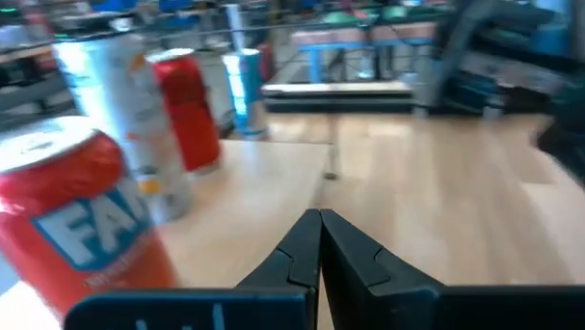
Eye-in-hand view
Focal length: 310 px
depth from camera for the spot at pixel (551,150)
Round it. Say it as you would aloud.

sixteen centimetres

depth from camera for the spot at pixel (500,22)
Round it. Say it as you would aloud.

fourteen centimetres

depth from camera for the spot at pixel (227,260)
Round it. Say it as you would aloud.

twenty-three centimetres

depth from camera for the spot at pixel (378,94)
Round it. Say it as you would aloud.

sixty-one centimetres

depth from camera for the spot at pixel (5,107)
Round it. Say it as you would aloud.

two hundred sixty-three centimetres

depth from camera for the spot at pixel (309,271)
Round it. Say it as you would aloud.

six centimetres

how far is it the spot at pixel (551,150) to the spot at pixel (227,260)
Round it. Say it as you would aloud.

twenty-one centimetres

